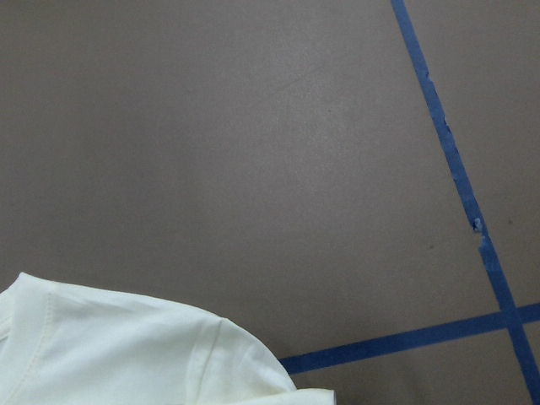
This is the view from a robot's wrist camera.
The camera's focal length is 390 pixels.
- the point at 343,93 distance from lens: 28.9 centimeters.
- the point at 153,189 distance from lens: 27.1 centimeters.
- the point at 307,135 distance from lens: 27.9 centimeters.
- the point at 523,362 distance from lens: 23.1 centimeters.
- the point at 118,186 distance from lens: 27.2 centimeters.
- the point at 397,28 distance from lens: 30.4 centimeters.
